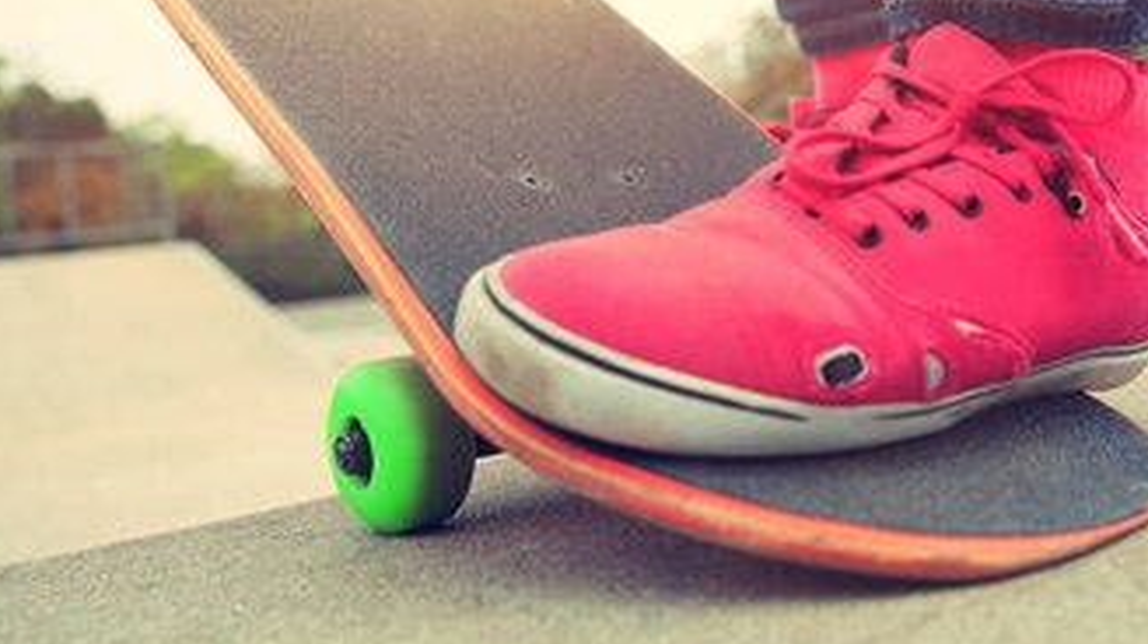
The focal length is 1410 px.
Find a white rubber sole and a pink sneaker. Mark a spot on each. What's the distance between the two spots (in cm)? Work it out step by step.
White rubber sole: pixel (701, 400), depth ≈ 40.9 cm
Pink sneaker: pixel (869, 271), depth ≈ 44.4 cm
Gap across the image ≈ 6.4 cm
Depth gap = 44.4 − 40.9 = 3.5 cm
Distance = √(gap across the image² + depth gap²) = √(6.4² + 3.5²) = 7.3 cm
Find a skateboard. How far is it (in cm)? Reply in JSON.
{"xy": [449, 113], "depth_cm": 60.9}
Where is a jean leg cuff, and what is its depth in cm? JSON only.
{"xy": [1041, 15], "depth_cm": 48.4}
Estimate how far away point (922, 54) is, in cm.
49.6
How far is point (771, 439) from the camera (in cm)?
41.7
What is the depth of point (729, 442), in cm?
41.2
